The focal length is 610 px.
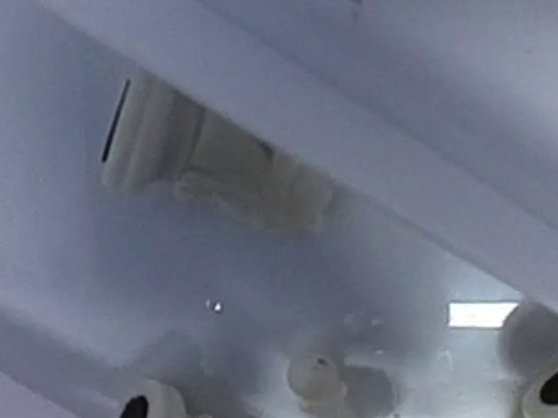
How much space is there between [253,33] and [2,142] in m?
0.043

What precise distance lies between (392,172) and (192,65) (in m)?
0.030

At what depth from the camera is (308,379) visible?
10.2 centimetres

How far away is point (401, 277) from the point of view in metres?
0.093

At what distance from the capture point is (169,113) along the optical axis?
7.6cm

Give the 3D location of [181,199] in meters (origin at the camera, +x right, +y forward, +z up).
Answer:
(-0.014, 0.091, 0.001)

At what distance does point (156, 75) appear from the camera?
0.075 m

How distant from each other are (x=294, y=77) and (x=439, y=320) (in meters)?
0.046

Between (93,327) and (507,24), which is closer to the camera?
(507,24)

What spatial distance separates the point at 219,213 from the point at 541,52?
0.052 metres

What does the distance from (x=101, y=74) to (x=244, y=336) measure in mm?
47

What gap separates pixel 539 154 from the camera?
0.083 meters

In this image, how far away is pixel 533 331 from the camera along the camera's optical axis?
96 mm

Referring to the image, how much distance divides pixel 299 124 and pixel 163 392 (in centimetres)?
5.6

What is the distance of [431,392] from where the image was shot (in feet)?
0.337

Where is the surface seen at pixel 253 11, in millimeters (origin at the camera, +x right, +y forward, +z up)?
(-4, 78, 26)

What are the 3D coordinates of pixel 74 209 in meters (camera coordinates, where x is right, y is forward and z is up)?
(-0.032, 0.093, -0.001)

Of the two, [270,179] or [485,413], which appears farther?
[485,413]

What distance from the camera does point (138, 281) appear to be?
0.319 feet

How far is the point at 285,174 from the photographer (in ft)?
0.270

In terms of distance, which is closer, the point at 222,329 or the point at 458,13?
the point at 458,13
